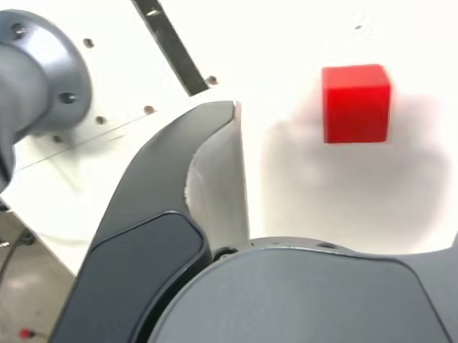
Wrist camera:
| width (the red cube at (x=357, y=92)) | 3.9 cm |
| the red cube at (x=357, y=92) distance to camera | 20.1 cm |
